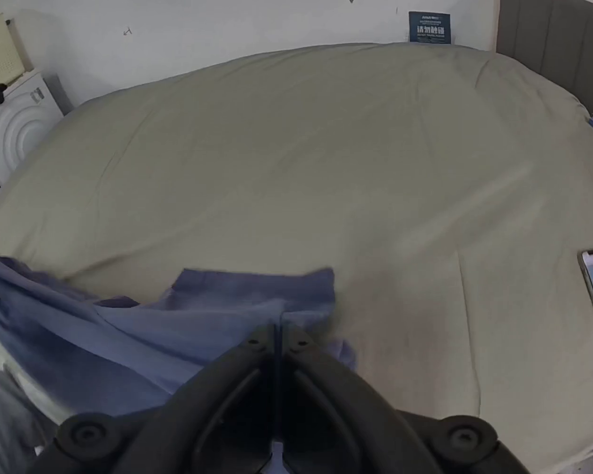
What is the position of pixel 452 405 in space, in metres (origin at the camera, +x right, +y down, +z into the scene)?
(0.136, 0.148, 0.180)

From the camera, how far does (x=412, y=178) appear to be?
33.5 centimetres

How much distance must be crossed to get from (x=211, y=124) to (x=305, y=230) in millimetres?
350

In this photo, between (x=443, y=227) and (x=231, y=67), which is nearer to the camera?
(x=443, y=227)

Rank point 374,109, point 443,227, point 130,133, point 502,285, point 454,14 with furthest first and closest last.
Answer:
point 454,14 > point 130,133 > point 374,109 > point 443,227 > point 502,285

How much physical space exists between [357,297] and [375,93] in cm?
43.8

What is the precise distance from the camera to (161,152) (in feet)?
1.546

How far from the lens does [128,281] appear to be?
29.5 centimetres

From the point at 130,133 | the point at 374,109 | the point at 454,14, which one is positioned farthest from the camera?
the point at 454,14

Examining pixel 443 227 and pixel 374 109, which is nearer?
pixel 443 227

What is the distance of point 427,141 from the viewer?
374mm

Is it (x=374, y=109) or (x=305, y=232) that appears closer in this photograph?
(x=305, y=232)

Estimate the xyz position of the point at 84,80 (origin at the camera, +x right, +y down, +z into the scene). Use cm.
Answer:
(-114.9, -82.5, 97.8)

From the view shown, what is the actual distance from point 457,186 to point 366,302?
0.670 feet

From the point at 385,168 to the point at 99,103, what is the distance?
4.222 feet

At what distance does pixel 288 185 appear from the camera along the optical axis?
1.174 feet

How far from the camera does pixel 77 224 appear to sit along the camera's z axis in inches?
15.06

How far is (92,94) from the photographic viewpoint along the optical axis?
41.34 inches

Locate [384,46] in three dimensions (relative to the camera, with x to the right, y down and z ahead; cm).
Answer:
(31.2, -64.1, 73.3)

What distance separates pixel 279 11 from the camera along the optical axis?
76.9 cm

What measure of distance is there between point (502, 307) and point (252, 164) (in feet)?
1.246

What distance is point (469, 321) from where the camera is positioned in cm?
21.9

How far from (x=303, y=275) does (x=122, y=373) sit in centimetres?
22.6
